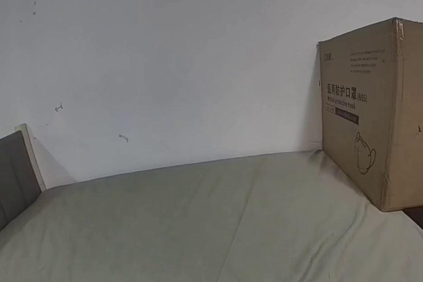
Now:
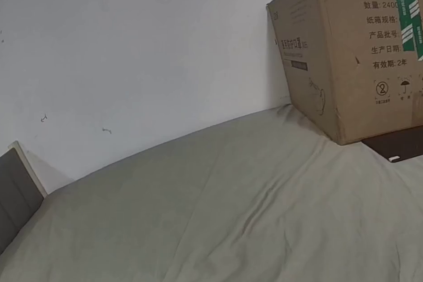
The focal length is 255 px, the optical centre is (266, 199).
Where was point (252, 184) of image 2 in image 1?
[292, 243]
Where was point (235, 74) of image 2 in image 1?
[272, 108]
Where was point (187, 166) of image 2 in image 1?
[212, 201]
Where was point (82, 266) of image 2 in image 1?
out of view
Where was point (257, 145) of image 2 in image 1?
[293, 194]
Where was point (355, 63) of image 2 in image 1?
[416, 132]
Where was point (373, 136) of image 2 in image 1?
[414, 206]
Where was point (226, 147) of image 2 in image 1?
[257, 188]
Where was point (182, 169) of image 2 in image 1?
[207, 204]
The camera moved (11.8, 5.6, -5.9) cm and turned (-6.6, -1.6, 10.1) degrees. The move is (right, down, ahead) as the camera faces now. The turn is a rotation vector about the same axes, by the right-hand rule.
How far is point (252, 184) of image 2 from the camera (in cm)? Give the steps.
Match in image 1: (292, 243)
Lens distortion: small
With the camera's turn undone = (292, 243) rotated by (6.6, 1.6, -10.1) degrees = (304, 208)
Shift in x = 304 - 252 = 52 px
Pixels from centre = 304 - 266 = 38 px
Depth = (focal length * move right - pixels from centre * move ahead) / shift = (255 * 11.8 - 38 * (-5.9)) / 52 = (3009 - (-224.2)) / 52 = 3233.2 / 52 = 62.2 cm
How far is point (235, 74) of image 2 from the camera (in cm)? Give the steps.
Match in image 1: (272, 108)
Lens distortion: too large to triangulate
Depth by eye ~ 109.9 cm
